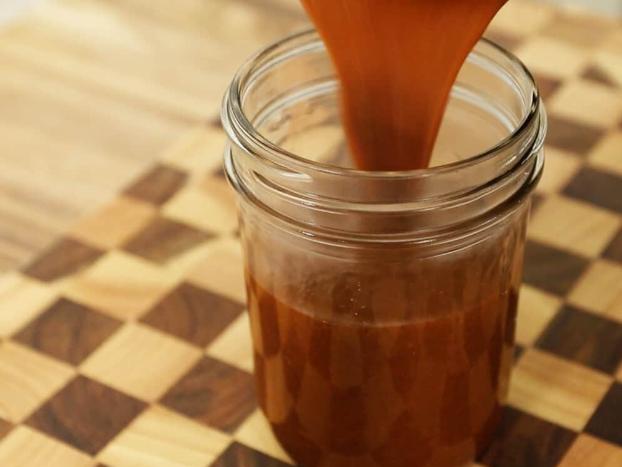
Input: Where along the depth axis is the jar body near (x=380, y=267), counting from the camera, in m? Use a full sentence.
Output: The camera's distance to the jar body near (x=380, y=267) comes out to 0.384 m.
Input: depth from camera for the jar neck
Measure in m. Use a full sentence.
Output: Along the camera's viewing axis, the jar neck is 0.370 m out.
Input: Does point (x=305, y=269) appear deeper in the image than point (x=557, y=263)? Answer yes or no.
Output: No.
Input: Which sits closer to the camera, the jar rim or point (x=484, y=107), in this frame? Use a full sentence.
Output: Between the jar rim and point (x=484, y=107), the one more in the foreground is the jar rim.
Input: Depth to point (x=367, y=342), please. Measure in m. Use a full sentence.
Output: Seen from the camera, point (x=367, y=342) lies at a depth of 0.389 m.
